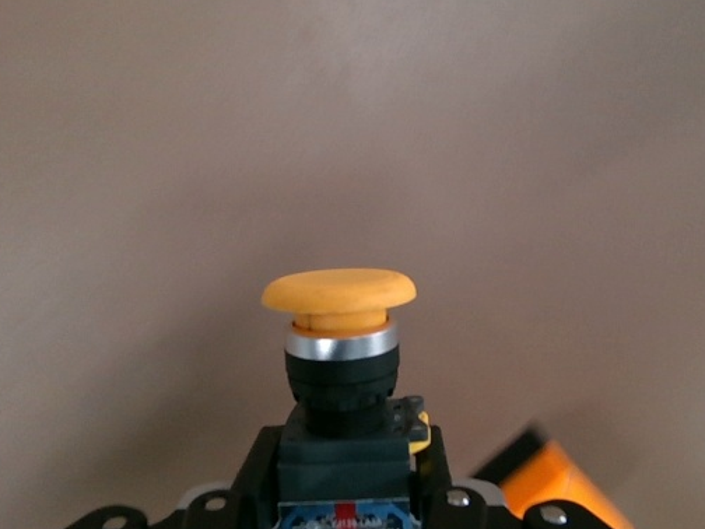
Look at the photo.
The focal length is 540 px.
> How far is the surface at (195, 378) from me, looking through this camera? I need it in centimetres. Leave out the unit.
37.3
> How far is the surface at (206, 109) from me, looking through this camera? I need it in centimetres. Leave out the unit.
33.0
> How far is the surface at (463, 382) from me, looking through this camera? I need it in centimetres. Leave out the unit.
38.9
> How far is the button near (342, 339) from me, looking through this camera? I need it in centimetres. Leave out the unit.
13.2
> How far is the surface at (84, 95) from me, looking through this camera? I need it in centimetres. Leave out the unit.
32.3
